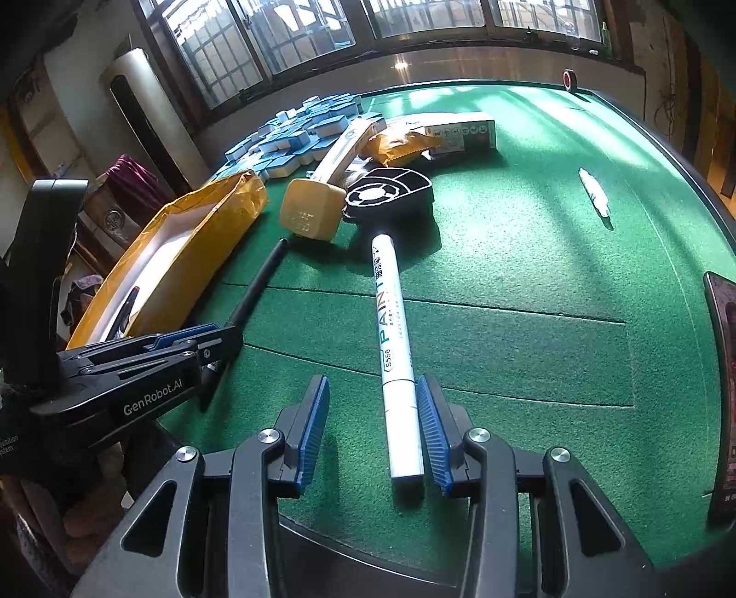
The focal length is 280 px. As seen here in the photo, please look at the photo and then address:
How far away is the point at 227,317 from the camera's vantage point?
20.2 cm

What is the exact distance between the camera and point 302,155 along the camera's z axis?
335mm

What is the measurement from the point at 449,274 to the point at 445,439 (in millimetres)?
110

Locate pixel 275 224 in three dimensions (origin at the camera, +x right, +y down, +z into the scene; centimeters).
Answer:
(-9.5, -8.8, 26.4)

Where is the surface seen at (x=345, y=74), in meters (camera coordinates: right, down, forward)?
(-0.124, -1.173, 1.026)

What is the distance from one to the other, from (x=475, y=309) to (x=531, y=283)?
39 millimetres

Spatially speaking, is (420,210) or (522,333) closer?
(522,333)

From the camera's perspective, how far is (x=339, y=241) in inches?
8.43

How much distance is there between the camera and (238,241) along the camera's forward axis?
0.814ft

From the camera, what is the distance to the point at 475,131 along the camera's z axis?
0.764 ft

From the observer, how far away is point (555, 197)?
0.588 feet

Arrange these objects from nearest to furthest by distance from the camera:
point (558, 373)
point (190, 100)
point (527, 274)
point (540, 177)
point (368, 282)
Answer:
1. point (558, 373)
2. point (527, 274)
3. point (368, 282)
4. point (540, 177)
5. point (190, 100)

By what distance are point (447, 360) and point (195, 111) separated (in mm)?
2148

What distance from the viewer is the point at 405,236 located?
19.5 centimetres

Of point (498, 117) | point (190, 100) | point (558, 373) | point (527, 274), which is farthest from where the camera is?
point (190, 100)

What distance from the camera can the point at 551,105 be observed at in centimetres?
31.6

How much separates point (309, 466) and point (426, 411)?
46 mm

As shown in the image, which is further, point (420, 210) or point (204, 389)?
point (420, 210)

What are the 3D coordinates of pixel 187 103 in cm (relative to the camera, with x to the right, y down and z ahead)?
(-120.5, -138.0, 118.2)

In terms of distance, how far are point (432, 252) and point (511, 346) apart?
82 millimetres

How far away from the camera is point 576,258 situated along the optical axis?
143 millimetres

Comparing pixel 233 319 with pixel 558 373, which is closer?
pixel 558 373

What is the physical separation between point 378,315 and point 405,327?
0.02m
